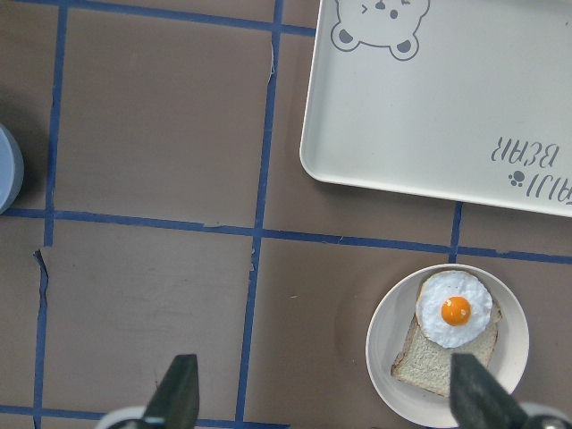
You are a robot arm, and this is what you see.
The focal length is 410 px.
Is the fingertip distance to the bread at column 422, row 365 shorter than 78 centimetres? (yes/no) Yes.
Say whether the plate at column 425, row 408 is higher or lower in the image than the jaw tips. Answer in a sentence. In the image, the plate at column 425, row 408 appears lower than the jaw tips.
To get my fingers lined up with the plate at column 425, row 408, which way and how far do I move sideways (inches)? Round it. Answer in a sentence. Relative to the jaws, the side-to-side position of the plate at column 425, row 408 is 6 inches to the right.
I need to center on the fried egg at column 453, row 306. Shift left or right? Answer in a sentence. Relative to the gripper, the fried egg at column 453, row 306 is on the right.
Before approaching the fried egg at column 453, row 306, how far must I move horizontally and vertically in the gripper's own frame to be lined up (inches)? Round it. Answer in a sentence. In the tool frame, pointing the fingers straight at the fried egg at column 453, row 306 calls for a shift of 7 inches to the right and 3 inches down.
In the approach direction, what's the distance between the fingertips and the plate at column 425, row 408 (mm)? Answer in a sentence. Ignoring sideways offset, the plate at column 425, row 408 is ahead of the fingertips along the approach axis by 327 millimetres.
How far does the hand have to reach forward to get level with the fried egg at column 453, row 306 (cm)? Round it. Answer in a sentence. In the gripper's forward direction, the gap from the tips to the fried egg at column 453, row 306 measures 31 centimetres.
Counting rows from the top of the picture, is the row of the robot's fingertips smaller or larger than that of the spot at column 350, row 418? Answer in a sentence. The row number is smaller for the robot's fingertips.
